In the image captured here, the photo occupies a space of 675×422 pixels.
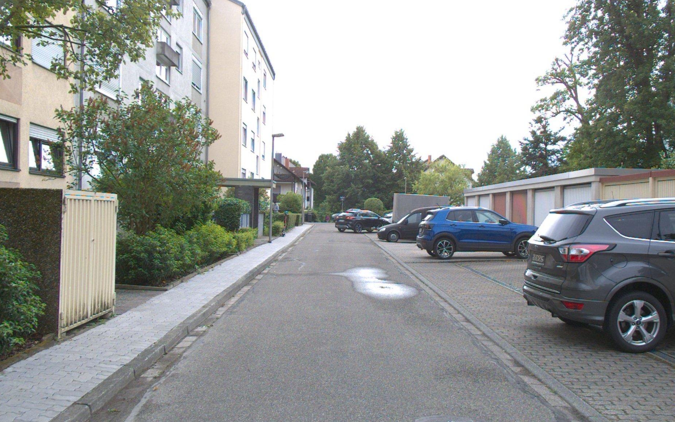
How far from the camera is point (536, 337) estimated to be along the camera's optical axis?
23.8 ft

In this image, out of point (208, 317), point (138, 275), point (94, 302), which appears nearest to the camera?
point (94, 302)

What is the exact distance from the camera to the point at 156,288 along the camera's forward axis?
1010 cm

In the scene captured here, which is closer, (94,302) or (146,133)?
(94,302)

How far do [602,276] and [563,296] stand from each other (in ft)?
1.66

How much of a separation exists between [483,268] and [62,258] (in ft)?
39.0

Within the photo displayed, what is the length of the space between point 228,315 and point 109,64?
3.77m

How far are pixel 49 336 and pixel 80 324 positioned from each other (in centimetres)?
57

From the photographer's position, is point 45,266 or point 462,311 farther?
point 462,311

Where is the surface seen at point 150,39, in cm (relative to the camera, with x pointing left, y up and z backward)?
(231, 202, -723)

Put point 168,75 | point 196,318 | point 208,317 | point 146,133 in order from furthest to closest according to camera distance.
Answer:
point 168,75, point 146,133, point 208,317, point 196,318

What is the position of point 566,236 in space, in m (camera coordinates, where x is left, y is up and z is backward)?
(-2.77, -0.29, -7.06)

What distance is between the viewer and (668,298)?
6822mm

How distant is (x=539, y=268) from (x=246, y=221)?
18199 mm

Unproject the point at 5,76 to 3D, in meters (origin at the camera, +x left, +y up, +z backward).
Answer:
(3.73, 1.44, -6.63)

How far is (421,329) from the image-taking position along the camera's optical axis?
7.53 meters

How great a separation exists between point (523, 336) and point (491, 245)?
1122cm

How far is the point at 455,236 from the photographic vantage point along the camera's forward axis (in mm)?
18325

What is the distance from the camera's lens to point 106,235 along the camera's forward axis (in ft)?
24.6

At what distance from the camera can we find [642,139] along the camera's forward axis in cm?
3257

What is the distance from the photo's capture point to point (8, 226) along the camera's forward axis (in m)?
6.23

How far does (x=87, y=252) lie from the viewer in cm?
697

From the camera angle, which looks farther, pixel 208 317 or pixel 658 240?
pixel 208 317
